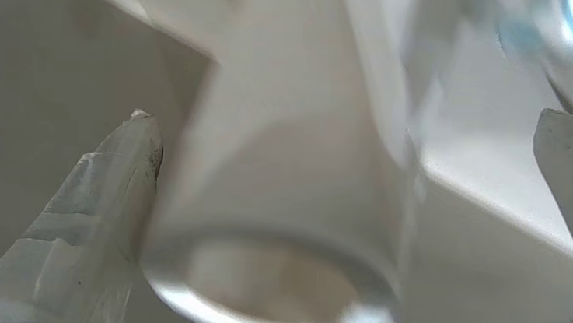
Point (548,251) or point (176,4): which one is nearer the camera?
point (176,4)
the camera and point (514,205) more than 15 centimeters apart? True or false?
true
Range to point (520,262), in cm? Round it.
Somewhere near 23 centimeters.
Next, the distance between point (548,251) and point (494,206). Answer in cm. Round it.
They're about 4 centimeters apart.
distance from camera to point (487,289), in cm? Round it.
Around 22 centimeters.
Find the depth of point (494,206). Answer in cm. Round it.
Roughly 24 centimeters from the viewpoint.
